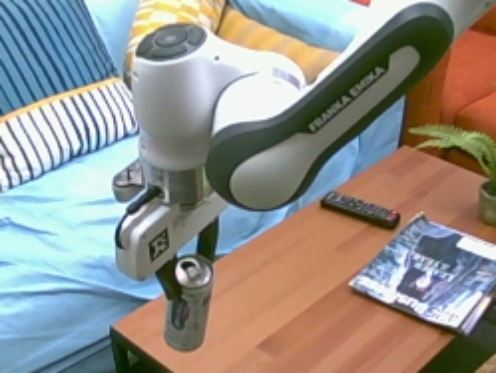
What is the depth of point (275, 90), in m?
0.76
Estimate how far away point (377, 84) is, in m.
0.68
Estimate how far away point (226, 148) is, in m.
0.72
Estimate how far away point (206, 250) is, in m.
0.99
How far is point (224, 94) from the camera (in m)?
0.78
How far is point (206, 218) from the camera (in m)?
0.93
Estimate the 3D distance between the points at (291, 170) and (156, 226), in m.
0.20
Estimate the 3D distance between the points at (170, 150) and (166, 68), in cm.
9.4
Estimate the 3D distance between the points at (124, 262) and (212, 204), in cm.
12.8
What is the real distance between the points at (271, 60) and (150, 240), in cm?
22.9
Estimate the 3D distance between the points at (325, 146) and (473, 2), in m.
0.17
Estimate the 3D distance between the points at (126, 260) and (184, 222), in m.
0.08
